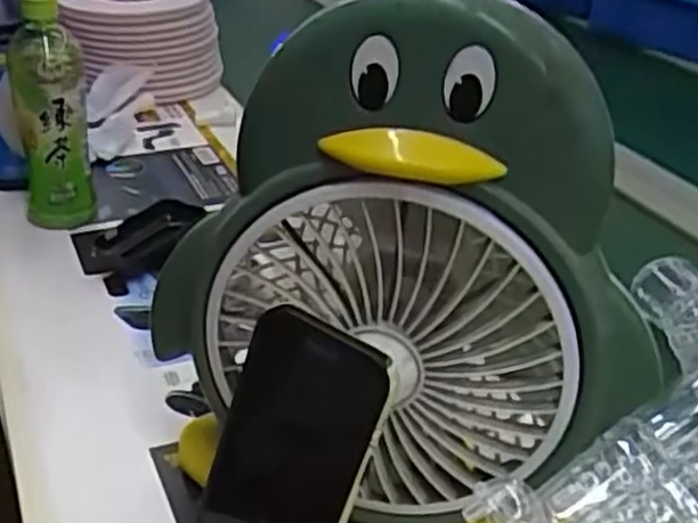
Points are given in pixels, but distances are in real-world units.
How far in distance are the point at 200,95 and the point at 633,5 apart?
26.50 inches

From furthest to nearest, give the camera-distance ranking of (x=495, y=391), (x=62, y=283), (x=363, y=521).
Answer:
(x=62, y=283) > (x=495, y=391) > (x=363, y=521)

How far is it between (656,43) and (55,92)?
37.87 inches

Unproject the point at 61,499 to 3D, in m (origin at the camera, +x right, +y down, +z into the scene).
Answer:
(-0.199, 0.165, 0.559)

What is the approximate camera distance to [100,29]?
3.257 feet

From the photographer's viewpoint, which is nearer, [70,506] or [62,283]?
[70,506]

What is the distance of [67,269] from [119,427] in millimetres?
197

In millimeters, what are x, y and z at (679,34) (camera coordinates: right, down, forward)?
(481, -333, 1294)

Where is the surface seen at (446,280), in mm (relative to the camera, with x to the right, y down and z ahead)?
(45, 9, 397)

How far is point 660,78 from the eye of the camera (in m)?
1.360

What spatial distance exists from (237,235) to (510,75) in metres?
0.151

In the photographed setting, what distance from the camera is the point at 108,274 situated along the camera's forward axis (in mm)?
697

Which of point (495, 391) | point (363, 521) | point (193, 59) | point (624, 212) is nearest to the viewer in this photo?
point (363, 521)

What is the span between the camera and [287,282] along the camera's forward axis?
0.420 meters

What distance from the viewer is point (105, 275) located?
2.285 ft

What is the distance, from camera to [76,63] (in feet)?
2.276

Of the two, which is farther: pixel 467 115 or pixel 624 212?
pixel 624 212

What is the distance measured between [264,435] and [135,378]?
18.0 centimetres

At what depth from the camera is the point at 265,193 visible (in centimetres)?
40.3

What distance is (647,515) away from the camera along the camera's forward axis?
355 mm

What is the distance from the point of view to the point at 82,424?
589mm

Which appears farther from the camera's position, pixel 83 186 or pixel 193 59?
pixel 193 59
